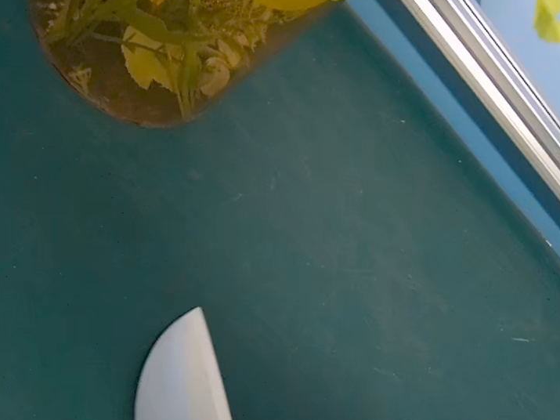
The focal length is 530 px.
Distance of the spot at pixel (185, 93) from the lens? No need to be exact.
32 cm or so.
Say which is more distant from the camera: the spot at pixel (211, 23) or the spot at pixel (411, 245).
The spot at pixel (411, 245) is farther.
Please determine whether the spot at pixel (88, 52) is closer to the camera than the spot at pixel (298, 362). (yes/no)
yes
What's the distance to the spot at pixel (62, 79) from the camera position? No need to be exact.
30 cm, roughly.
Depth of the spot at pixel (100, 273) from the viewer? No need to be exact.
The camera is 29 cm from the spot at pixel (100, 273).
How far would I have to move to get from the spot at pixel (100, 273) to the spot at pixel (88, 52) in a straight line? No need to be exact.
About 12 cm.
